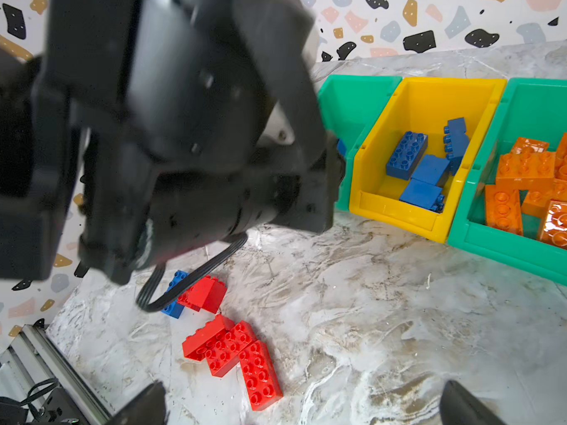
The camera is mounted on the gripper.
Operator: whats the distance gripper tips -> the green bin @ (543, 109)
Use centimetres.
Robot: The distance separating the green bin @ (543, 109) from the fingertips is 38.1 cm.
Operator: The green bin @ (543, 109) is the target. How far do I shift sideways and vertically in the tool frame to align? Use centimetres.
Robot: The sideways and vertical offset from the gripper's axis to the green bin @ (543, 109) is 25.9 cm to the right and 7.0 cm up.
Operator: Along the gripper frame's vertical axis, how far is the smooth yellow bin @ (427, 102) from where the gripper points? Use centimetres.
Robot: The TCP, moving up or down in the gripper frame to center on the smooth yellow bin @ (427, 102), needs to go 7.4 cm up.
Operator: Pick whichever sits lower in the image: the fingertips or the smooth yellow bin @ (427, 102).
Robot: In the image, the fingertips appear lower than the smooth yellow bin @ (427, 102).
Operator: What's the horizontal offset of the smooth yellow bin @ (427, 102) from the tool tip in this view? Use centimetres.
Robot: The arm's lateral step to align the jaws with the smooth yellow bin @ (427, 102) is 16.2 cm to the right.
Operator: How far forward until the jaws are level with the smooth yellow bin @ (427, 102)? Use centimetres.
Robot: In the pointing direction, the distance still to close between the jaws and the smooth yellow bin @ (427, 102) is 34.7 cm.
